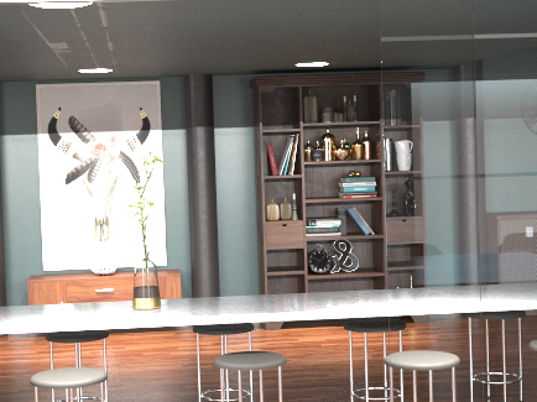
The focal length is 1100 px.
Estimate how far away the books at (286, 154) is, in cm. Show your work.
Edge pixels: (295, 134), (283, 175)
True size: about 34.6 cm
Size in the image = sqrt((295 - 283)^2 + (175 - 134)^2) = 43 px
Distance = focal length * true size / size in the image = 1100 * 34.6 / 43 = 885.1 cm
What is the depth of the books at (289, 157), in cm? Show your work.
Edge pixels: (295, 133), (285, 175)
True size: about 34.2 cm
Size in the image = sqrt((295 - 285)^2 + (175 - 133)^2) = 43 px
Distance = focal length * true size / size in the image = 1100 * 34.2 / 43 = 874.9 cm
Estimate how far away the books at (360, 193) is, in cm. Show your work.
Edge pixels: (339, 196), (377, 192)
True size: about 30.8 cm
Size in the image = sqrt((377 - 339)^2 + (196 - 192)^2) = 38 px
Distance = focal length * true size / size in the image = 1100 * 30.8 / 38 = 891.6 cm
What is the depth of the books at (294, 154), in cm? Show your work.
Edge pixels: (297, 134), (292, 175)
True size: about 33.1 cm
Size in the image = sqrt((297 - 292)^2 + (175 - 134)^2) = 41 px
Distance = focal length * true size / size in the image = 1100 * 33.1 / 41 = 888.0 cm
